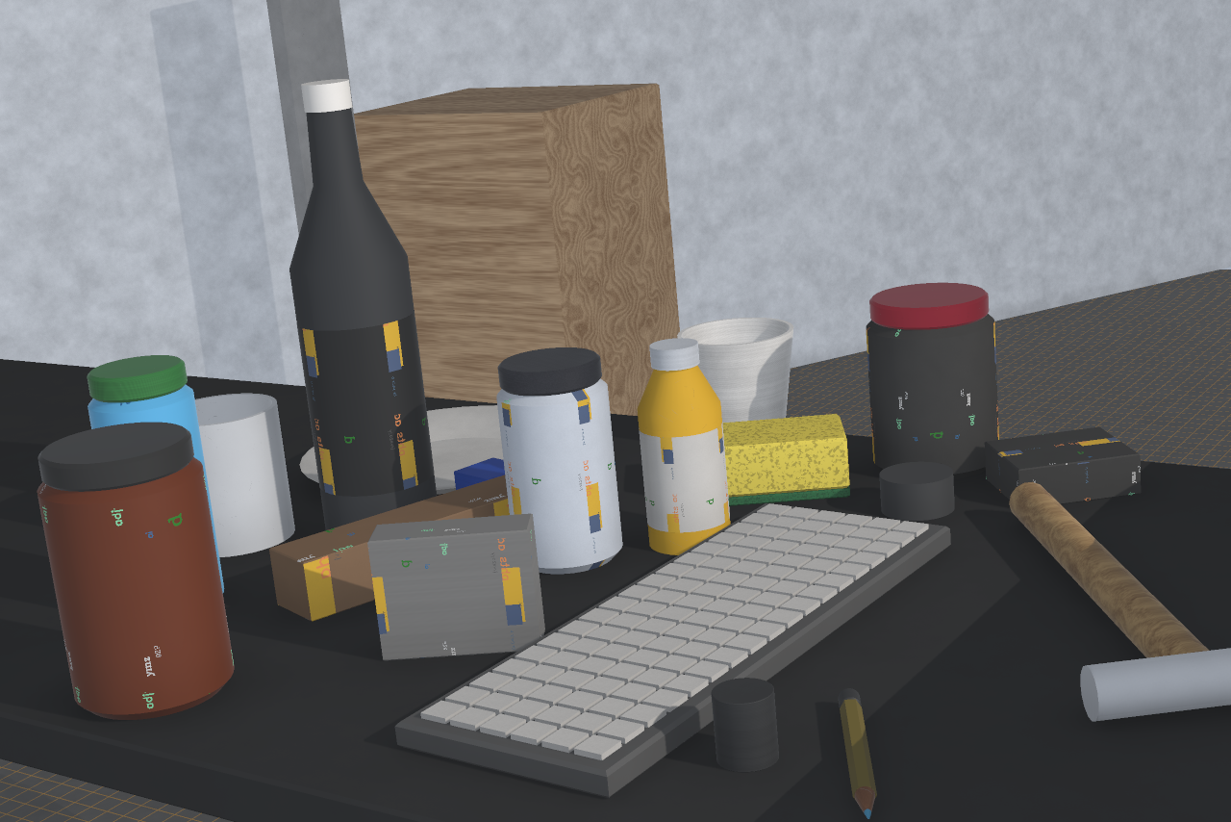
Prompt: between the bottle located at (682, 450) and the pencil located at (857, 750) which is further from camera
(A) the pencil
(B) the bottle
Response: B

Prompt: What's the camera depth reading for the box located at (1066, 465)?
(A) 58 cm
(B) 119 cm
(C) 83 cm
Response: B

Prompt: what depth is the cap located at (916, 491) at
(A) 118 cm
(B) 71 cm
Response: A

